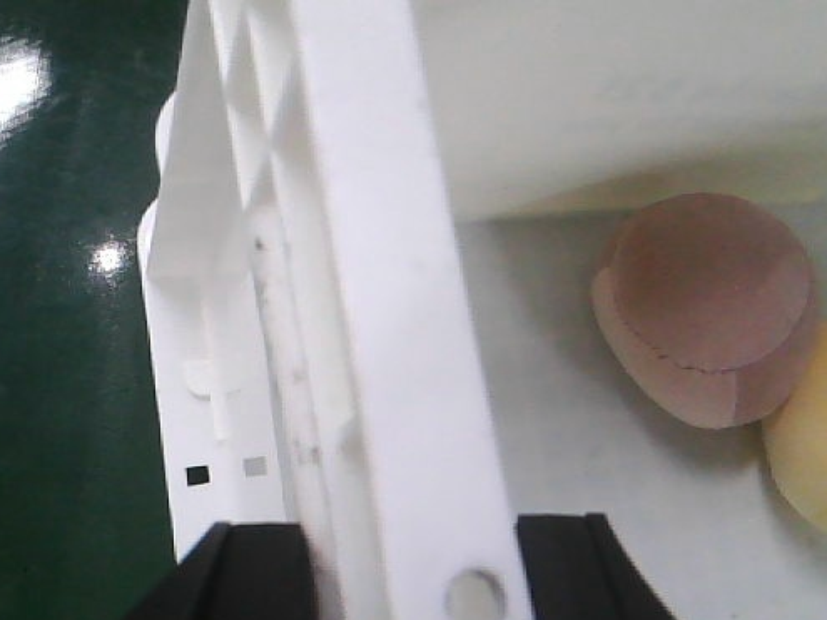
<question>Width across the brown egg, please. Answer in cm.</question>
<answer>Approximately 8.0 cm.</answer>
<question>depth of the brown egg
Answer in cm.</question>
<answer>The depth is 29.3 cm.</answer>
